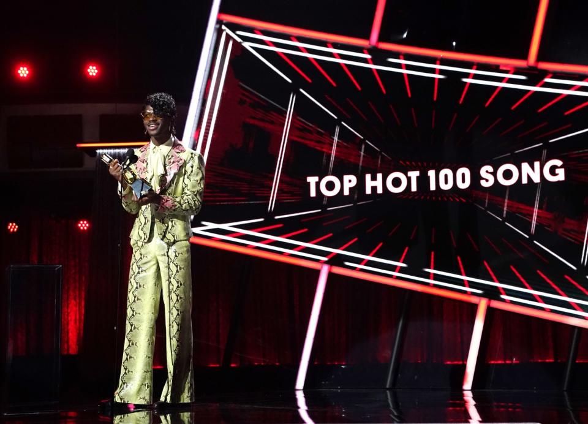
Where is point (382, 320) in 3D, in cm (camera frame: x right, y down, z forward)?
(58, 71, 886)

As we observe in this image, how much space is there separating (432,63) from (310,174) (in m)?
1.05

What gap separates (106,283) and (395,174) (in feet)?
6.48

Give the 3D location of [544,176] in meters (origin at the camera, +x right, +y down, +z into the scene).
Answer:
(1.56, -0.22, 8.41)

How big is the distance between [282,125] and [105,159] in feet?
9.89

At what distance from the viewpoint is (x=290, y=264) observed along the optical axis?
8727 millimetres

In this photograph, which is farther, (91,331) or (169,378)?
(91,331)

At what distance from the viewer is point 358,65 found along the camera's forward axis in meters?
8.48

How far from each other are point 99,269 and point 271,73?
5.51 ft

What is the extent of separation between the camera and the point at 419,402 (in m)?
6.92

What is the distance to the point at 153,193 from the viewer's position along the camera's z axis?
18.7ft

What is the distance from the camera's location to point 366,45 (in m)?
8.52

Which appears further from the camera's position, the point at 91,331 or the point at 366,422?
the point at 91,331

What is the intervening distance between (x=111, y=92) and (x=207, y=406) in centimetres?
347

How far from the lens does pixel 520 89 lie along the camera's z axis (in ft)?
27.6

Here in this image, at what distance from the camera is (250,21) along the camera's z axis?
27.8ft

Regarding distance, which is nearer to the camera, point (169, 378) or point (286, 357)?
point (169, 378)

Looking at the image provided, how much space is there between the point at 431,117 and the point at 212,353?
2.09m

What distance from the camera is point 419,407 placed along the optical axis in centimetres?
650

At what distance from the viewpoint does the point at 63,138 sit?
926cm

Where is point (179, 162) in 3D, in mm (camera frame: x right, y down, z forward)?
(-519, -223, 6090)
